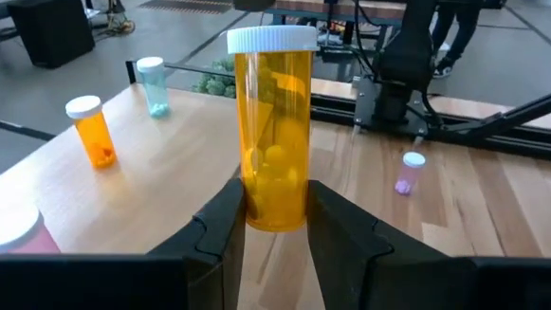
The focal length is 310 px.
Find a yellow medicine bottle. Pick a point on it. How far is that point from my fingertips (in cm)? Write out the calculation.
Where the fingertips would meet: pixel (280, 195), depth: about 11.0 cm
Yellow medicine bottle: pixel (272, 48), depth: about 8.4 cm
Ahead = object depth - fingertip depth = 8.4 - 11.0 = -2.6 cm
Right of the fingertips: about -0.5 cm
Down from the fingertips: about -4.5 cm
Total distance = sqrt(ahead^2 + right^2 + down^2) = sqrt((-2.6)^2 + (-0.5)^2 + (-4.5)^2) = 5.2 cm
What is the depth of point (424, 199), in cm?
43.4
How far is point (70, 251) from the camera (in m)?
0.21
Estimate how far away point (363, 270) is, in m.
0.06
